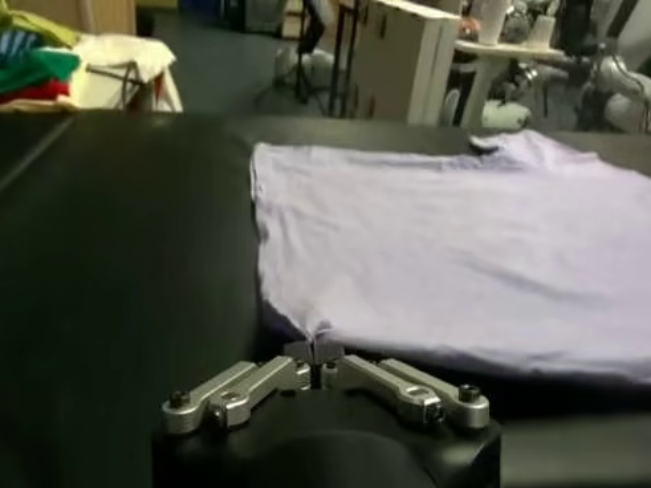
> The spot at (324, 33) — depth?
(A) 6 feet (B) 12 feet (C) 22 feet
B
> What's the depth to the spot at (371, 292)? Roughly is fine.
1 foot
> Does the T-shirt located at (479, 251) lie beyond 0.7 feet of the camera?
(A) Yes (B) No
A
